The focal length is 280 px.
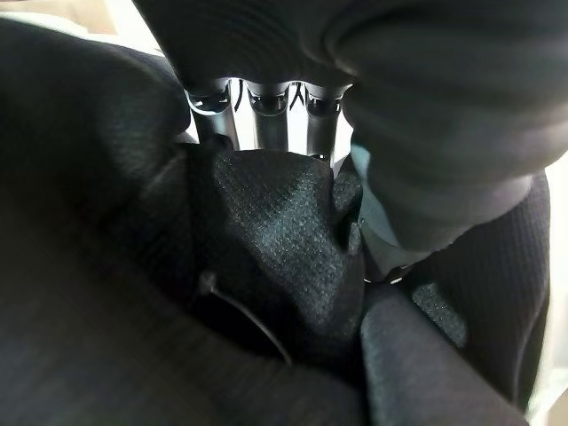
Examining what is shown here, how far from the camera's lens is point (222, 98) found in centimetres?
9.1

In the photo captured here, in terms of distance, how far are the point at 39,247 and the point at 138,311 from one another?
0.080 ft

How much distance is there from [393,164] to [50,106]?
0.088 m

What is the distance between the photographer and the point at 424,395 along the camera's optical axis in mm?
70

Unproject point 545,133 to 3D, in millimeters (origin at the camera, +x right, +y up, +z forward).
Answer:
(39, 15, 42)

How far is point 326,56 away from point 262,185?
0.104 feet

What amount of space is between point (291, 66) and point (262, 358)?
6.7cm

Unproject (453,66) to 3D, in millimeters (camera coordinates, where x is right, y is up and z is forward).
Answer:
(42, 42, 71)

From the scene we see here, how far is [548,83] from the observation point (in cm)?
4.6

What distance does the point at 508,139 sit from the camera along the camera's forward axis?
5.5 centimetres

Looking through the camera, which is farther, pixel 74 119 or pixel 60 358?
pixel 74 119

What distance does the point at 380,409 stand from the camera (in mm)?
73

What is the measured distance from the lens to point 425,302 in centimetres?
8.6

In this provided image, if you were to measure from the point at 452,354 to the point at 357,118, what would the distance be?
73mm

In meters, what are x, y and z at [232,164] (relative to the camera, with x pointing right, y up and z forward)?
(-0.015, 0.017, 0.075)

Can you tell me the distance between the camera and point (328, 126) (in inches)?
4.39

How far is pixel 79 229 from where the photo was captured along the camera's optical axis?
0.238 ft

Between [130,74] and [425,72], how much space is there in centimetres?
7.9

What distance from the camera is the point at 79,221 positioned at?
0.075m

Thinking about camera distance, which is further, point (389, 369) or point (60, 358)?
point (389, 369)
